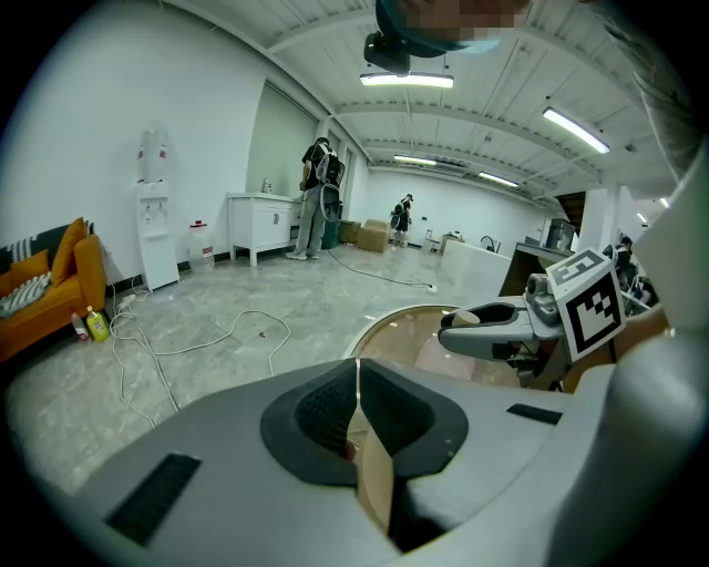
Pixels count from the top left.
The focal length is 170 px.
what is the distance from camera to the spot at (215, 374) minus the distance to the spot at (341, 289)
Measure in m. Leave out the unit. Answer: -1.03
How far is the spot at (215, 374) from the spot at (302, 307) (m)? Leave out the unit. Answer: 0.71
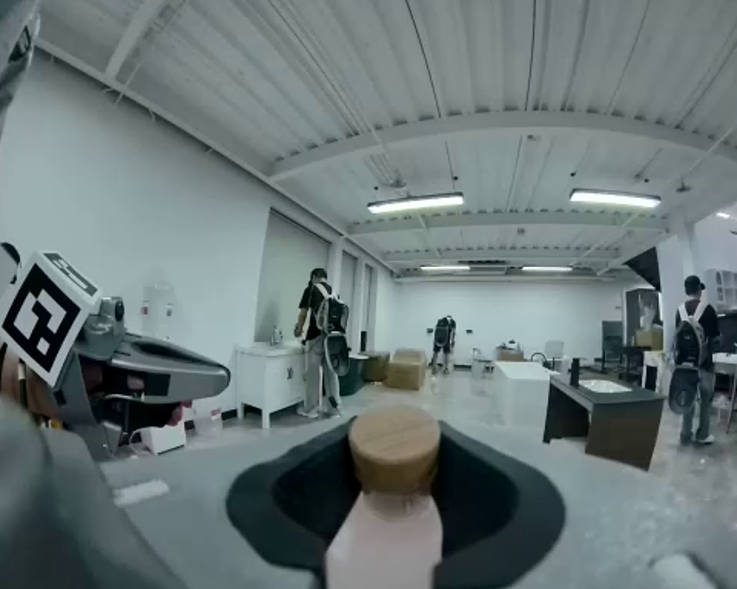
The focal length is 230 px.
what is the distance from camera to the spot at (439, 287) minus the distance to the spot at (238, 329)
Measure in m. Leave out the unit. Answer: 3.33
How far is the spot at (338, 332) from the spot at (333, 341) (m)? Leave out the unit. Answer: 0.12
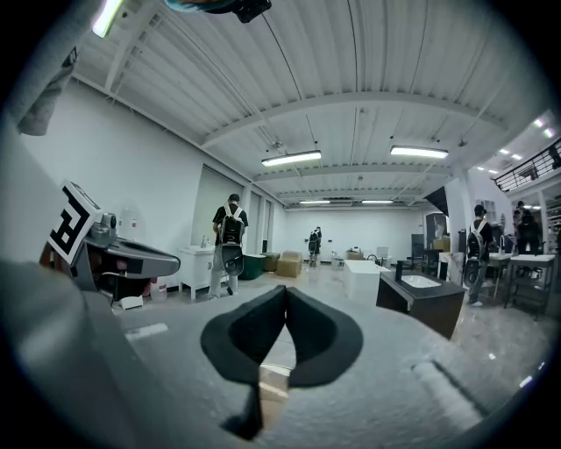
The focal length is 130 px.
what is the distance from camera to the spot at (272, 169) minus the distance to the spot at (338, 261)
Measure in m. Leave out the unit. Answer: -1.32
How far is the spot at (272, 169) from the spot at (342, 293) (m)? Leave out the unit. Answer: 3.59
